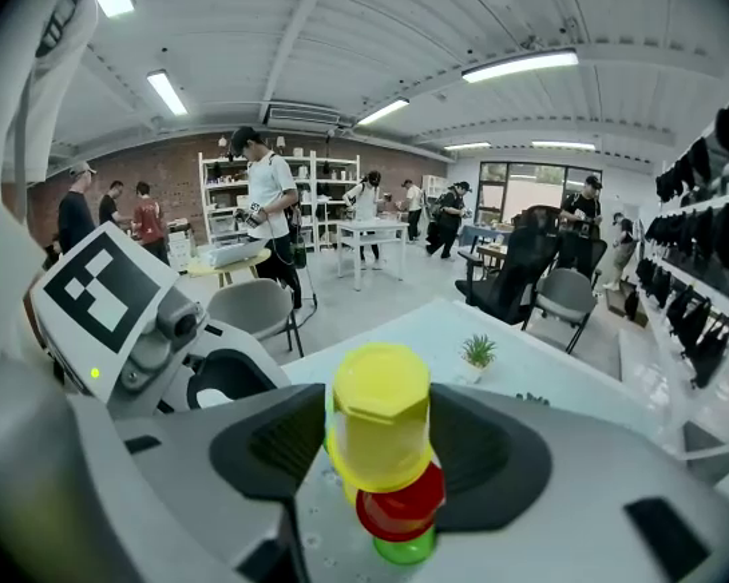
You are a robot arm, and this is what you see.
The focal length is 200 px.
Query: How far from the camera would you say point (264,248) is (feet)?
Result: 4.8 feet.
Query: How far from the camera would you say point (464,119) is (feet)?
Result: 9.8 feet.
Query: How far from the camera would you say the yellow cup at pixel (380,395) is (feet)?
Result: 0.3 feet.
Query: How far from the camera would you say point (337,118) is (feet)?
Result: 10.4 feet.
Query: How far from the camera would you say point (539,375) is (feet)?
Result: 1.1 feet.
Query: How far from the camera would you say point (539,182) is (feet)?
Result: 11.8 feet.
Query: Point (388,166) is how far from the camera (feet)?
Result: 15.0 feet.
